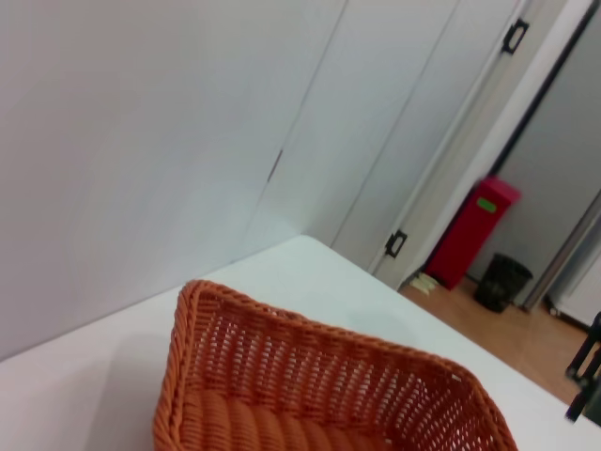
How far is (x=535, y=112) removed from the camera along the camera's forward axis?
278.5cm

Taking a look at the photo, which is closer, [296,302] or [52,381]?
[52,381]

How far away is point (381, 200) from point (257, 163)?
0.671 metres

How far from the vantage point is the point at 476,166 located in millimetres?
2375

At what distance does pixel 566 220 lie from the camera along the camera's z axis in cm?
286.5

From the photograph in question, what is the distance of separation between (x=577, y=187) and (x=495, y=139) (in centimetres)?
71.3

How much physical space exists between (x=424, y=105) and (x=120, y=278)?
2.454ft

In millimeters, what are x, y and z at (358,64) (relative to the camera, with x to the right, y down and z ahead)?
(76, -195, 681)

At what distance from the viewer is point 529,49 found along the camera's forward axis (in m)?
2.049

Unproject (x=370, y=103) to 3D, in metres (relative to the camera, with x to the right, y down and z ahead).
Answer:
(0.107, -0.175, 0.804)

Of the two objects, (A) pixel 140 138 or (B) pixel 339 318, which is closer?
(A) pixel 140 138

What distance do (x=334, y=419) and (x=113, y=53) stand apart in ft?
1.193

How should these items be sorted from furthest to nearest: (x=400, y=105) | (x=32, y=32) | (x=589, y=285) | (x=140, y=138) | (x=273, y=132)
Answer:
(x=589, y=285), (x=400, y=105), (x=273, y=132), (x=140, y=138), (x=32, y=32)

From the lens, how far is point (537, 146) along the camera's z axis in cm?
282.5

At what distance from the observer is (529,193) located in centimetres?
289.8

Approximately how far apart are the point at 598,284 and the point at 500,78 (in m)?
1.522

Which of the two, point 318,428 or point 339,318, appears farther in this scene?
point 339,318

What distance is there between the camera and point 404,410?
1.768 feet

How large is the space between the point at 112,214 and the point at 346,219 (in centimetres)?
67.3

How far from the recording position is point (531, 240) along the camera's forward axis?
2953 millimetres

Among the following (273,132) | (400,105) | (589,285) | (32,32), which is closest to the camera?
(32,32)

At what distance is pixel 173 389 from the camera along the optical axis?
0.369 m

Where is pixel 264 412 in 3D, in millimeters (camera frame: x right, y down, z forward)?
(-26, 160, 500)
